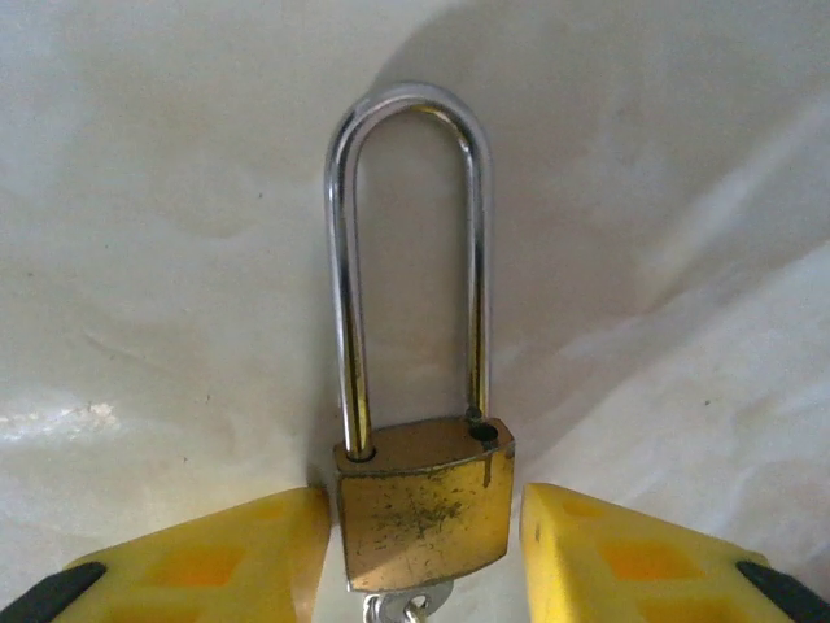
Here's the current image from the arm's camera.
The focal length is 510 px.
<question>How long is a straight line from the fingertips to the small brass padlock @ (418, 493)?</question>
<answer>The gap is 0.5 inches.</answer>
